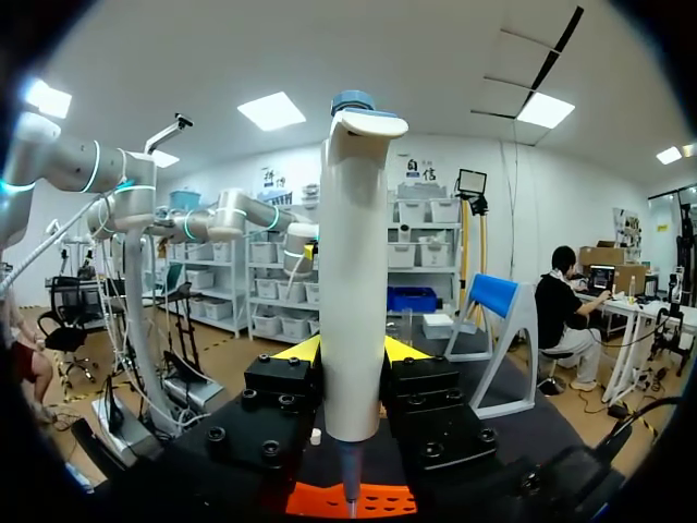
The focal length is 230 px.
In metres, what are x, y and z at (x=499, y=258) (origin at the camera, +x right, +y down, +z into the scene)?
(1.765, 0.048, 2.376)

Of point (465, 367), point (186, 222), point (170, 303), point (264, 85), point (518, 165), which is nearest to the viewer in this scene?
point (465, 367)

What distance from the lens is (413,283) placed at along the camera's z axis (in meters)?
2.638

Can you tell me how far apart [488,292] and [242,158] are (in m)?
3.860

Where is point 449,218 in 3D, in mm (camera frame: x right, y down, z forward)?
(920, -348, 2052)

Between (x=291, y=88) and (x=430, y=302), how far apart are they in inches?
96.83

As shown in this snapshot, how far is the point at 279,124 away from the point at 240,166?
51.02 inches

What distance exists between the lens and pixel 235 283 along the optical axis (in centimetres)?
271.9

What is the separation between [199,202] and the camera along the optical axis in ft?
11.097

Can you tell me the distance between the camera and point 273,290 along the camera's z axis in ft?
8.270

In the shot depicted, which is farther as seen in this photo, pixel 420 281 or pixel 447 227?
pixel 420 281

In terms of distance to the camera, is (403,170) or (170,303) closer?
(403,170)

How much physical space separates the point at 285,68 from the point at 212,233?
5.582 ft

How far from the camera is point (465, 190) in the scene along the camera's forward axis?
1.813 metres

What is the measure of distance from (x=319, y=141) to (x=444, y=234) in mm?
2163

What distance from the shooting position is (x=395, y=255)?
6.819 ft

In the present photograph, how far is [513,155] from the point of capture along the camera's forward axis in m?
2.332

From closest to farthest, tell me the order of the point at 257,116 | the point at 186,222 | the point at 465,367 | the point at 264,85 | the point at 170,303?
the point at 465,367 → the point at 186,222 → the point at 264,85 → the point at 257,116 → the point at 170,303

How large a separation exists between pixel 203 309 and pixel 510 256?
425.1 centimetres

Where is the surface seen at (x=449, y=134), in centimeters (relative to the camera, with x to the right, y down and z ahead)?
(125.4, -156.8, 252.0)

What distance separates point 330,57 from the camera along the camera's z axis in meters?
1.351

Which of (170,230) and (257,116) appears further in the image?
(257,116)

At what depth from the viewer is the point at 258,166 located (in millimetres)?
3129
